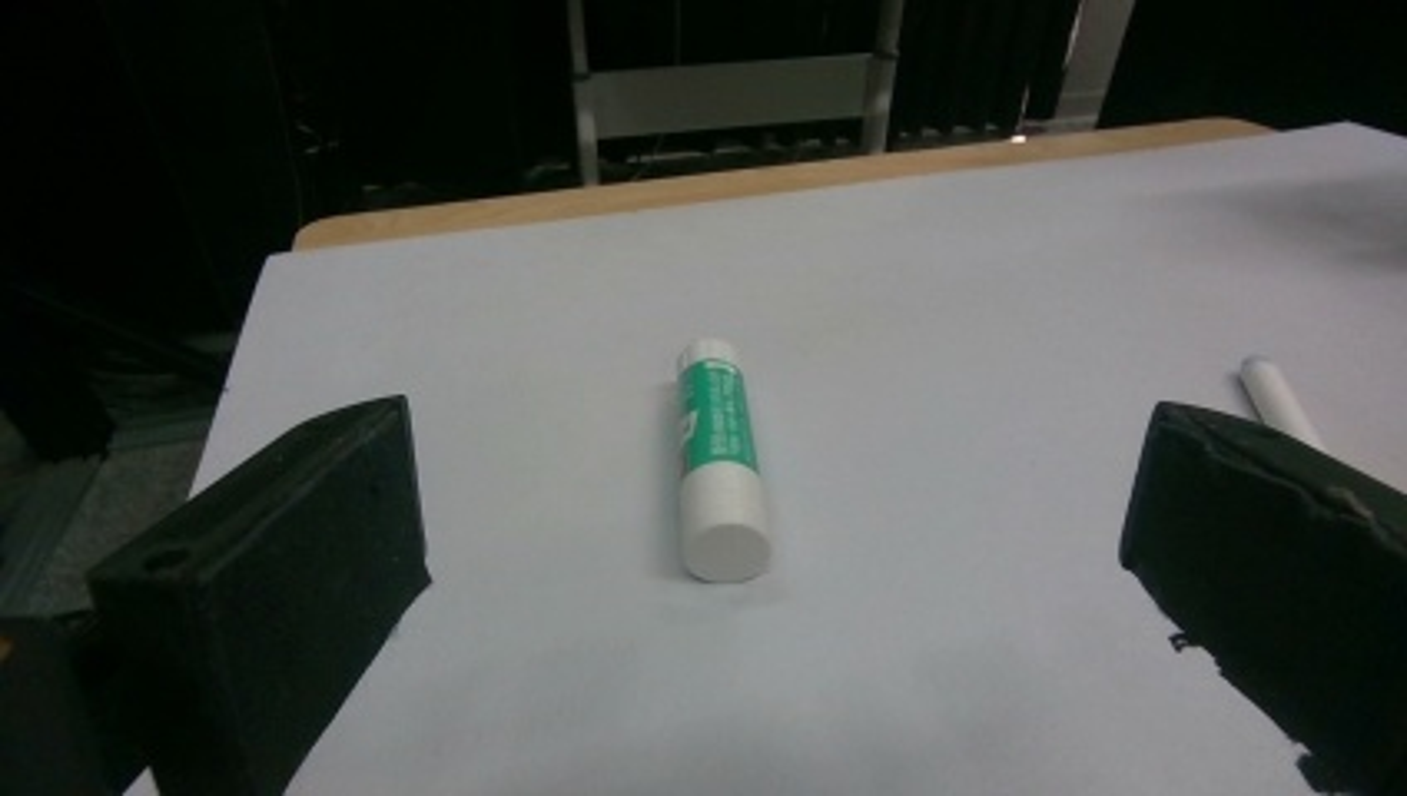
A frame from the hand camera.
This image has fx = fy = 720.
Q1. narrower than 2 in, the glue stick seen at x=725, y=545?
A1. Yep

Q2. Checking: how far is the glue stick seen at x=725, y=545 from my camera right now (inches)?
A2. 8.1

